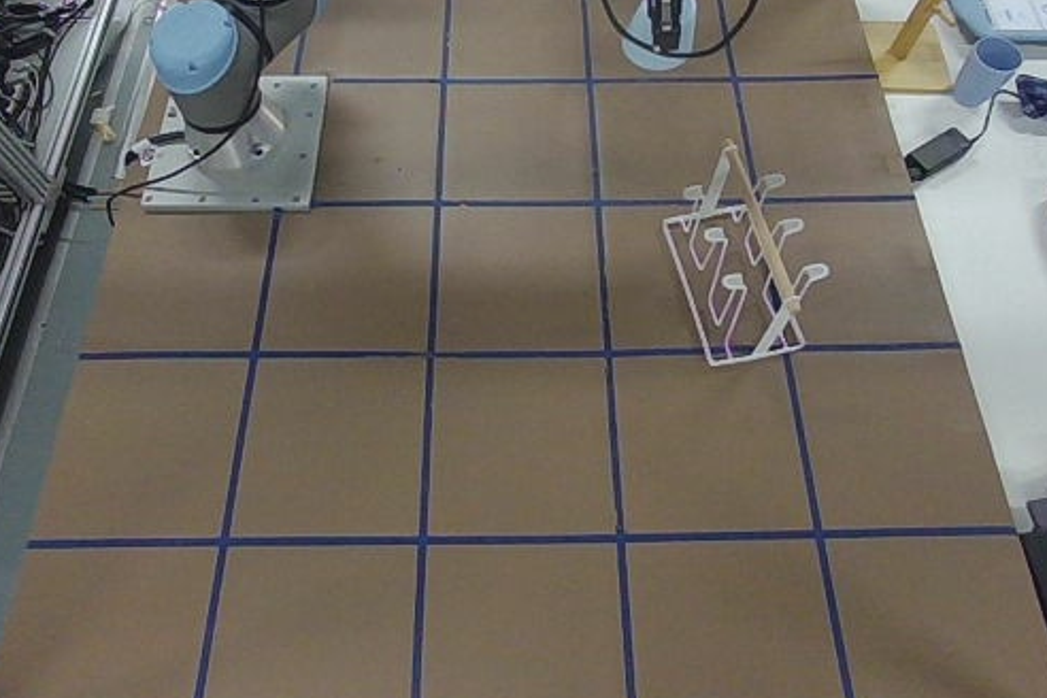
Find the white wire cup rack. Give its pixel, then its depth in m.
(728, 252), 1.139 m
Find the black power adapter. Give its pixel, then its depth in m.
(920, 160), 1.280 m
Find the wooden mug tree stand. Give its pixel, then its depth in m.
(909, 52), 1.394 m
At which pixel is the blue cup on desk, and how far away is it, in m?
(986, 69), 1.290 m
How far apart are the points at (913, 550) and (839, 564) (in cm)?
9.3
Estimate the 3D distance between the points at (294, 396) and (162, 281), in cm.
27.0
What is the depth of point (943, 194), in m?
1.273
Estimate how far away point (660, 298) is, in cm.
110.2
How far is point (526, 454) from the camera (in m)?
0.998
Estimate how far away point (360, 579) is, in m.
0.925
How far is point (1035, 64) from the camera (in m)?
1.404
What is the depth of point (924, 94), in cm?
137.3
